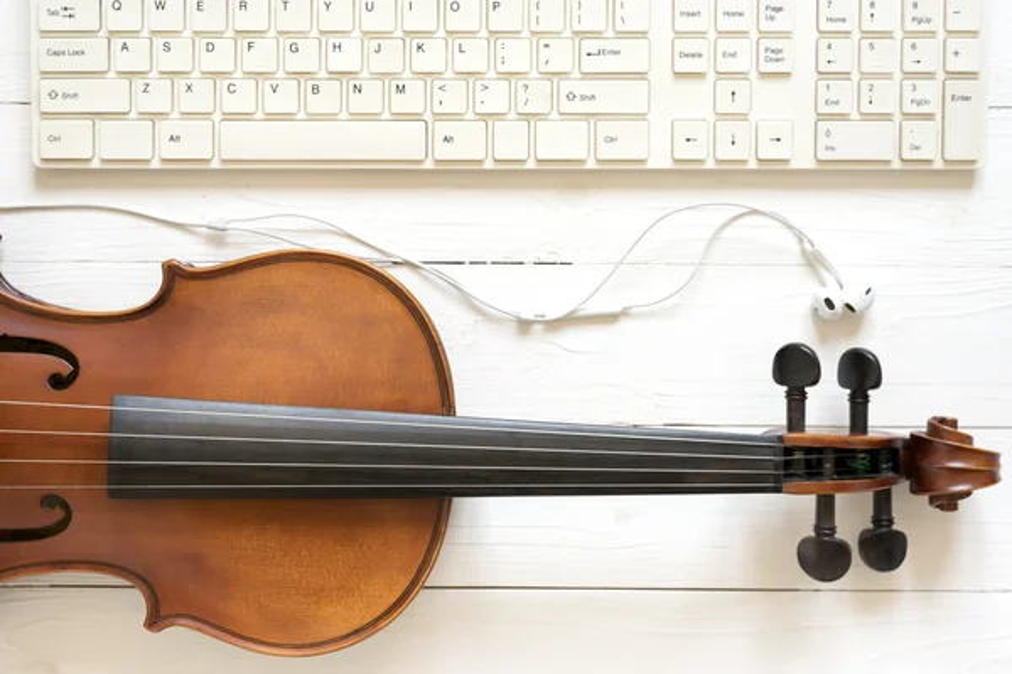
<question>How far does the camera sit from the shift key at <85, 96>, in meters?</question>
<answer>approximately 0.571m</answer>
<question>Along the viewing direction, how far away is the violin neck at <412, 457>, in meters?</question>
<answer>approximately 0.523m</answer>
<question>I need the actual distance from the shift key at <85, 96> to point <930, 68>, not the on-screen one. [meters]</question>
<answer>approximately 0.377m</answer>
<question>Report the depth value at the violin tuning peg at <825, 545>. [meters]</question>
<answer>approximately 0.552m</answer>
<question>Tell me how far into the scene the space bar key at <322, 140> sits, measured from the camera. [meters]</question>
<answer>approximately 0.572m</answer>
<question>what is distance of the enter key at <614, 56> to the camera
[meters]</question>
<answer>approximately 0.573m</answer>
